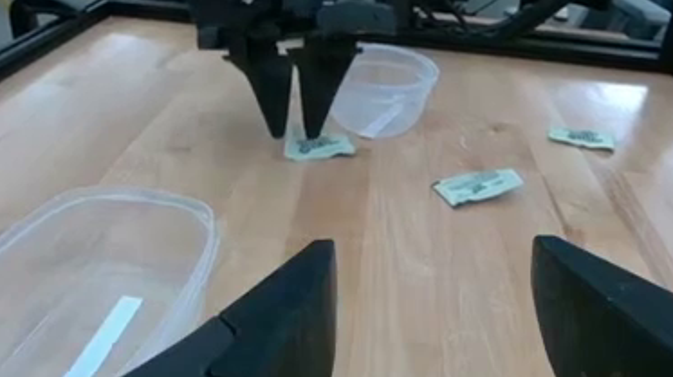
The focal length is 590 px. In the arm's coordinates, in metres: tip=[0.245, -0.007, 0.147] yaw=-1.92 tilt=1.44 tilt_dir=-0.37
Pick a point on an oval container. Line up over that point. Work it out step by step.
Oval container: at (65, 273)
Going straight down, the gripper lands: below the picture
Gap right in the picture ≈ -0.170 m
Gap up in the picture ≈ 0.173 m
Picture right, in the arm's axes = (cos(yaw), sin(yaw)) = (cos(-1.92), sin(-1.92)) = (-0.342, -0.940)
Picture up, in the arm's axes = (-sin(yaw), cos(yaw)) = (0.940, -0.342)
Move = gap right × picture right + gap up × picture up = -0.170 × (-0.342, -0.940) + 0.173 × (0.940, -0.342) = (0.221, 0.101) m
Goal = tip + move = (0.245, -0.007) + (0.221, 0.101) = (0.466, 0.094) m
Distance to move = √(0.221² + 0.101²) = 0.243 m
Already lined up (within 0.02 m)? 0.243 ≥ 0.02, so no
